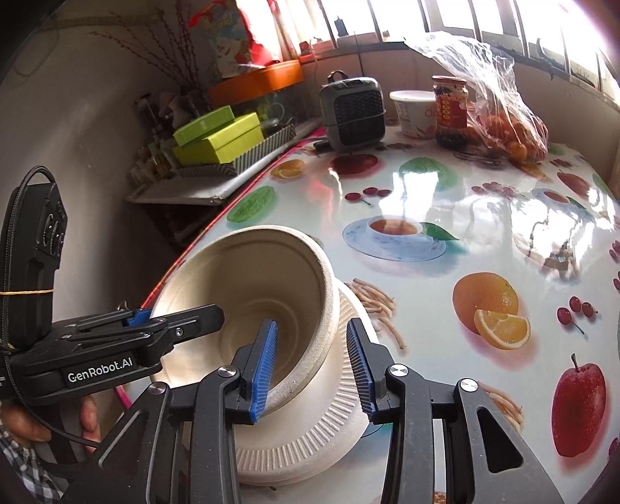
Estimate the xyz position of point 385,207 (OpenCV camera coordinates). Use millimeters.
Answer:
(89, -66, 266)

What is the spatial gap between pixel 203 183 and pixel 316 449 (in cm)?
58.3

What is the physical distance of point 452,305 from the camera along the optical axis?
165mm

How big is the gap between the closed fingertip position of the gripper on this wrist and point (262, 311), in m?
0.055

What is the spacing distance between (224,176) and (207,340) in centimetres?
44.7

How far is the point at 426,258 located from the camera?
0.663 ft

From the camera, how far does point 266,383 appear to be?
8.0cm

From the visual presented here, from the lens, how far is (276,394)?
3.49 inches

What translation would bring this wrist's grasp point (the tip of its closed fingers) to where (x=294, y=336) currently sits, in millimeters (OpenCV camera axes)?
(-11, 11, 21)

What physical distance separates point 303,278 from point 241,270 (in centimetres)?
5.4

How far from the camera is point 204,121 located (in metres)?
0.432

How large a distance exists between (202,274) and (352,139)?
0.346m

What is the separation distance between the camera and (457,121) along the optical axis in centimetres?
29.4

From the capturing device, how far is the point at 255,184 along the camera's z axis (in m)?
0.403

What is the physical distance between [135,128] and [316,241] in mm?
1051

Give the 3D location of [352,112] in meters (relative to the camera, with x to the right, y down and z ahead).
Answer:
(0.072, -0.252, 0.337)

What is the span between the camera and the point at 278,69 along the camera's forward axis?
0.477 m

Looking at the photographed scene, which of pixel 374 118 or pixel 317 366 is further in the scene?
pixel 374 118

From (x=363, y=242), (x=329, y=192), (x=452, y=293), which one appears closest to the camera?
(x=452, y=293)

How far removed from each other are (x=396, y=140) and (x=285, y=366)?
441 mm

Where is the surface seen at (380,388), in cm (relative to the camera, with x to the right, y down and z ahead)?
(2.4, 4.2, 7.0)

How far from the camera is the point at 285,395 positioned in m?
0.088

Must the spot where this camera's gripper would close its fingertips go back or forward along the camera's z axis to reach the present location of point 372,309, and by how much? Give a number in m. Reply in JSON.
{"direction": "forward", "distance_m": 0.056}

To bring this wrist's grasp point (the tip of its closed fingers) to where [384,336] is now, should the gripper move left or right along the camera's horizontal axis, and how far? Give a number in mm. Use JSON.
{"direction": "right", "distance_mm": 56}

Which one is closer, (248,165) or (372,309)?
(372,309)

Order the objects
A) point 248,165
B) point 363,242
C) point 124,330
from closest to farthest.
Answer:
point 124,330
point 363,242
point 248,165

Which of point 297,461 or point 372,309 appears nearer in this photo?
point 297,461
